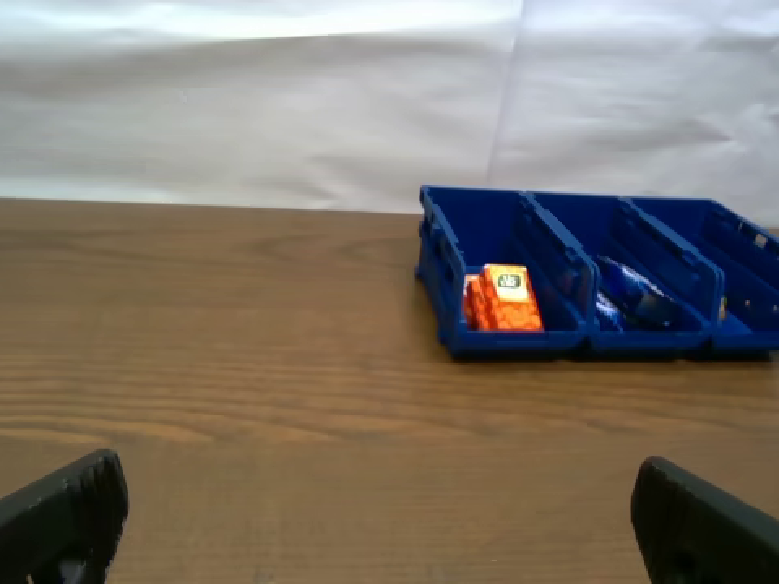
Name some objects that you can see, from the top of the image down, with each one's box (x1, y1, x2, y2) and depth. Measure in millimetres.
1. blue plastic bin: [417, 187, 594, 355], 496 mm
2. blue plastic bin: [531, 193, 722, 354], 492 mm
3. dark blue snack packet: [596, 256, 680, 329], 413 mm
4. orange snack box: [480, 264, 544, 331], 399 mm
5. orange snack box: [466, 274, 495, 331], 403 mm
6. dark blue snack packet: [596, 292, 628, 331], 423 mm

